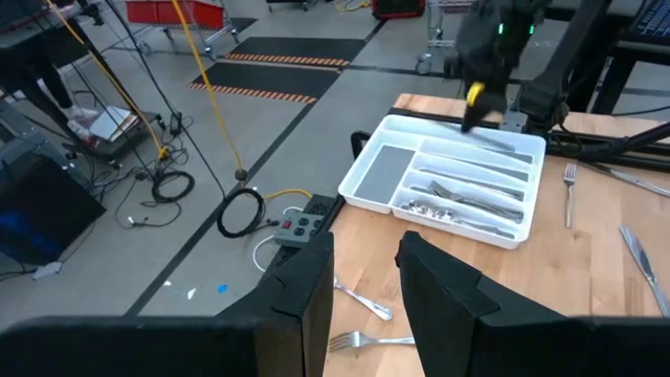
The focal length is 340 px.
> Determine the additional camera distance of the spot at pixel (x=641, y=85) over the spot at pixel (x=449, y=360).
~211 centimeters.
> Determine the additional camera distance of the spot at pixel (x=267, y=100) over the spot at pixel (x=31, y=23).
~78 centimeters.
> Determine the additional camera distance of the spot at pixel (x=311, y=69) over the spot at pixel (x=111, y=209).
~81 centimeters.
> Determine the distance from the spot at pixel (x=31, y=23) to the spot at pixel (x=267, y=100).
~153 centimeters.
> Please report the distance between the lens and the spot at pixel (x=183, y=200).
~219 centimeters.
